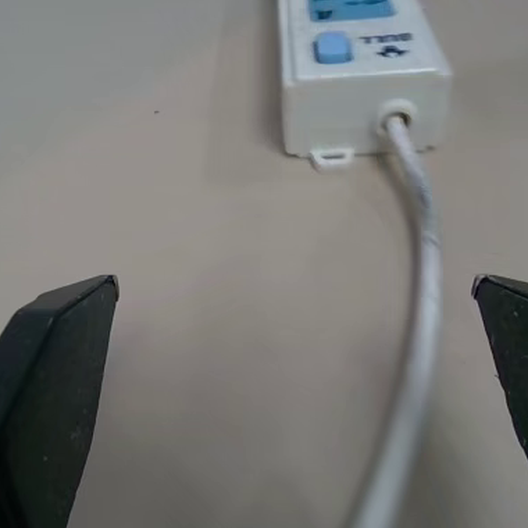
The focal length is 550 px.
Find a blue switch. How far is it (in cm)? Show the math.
Location: (330, 52)
Edges: (313, 48), (350, 48)
Size in pixels = 350 - 313 = 37 px
True size: about 1.2 cm
Depth = focal length * true size / size in pixels = 550 * 1.2 / 37 = 17.8 cm
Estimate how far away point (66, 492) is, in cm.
7.5
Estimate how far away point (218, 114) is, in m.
0.23
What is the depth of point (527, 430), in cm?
8.5
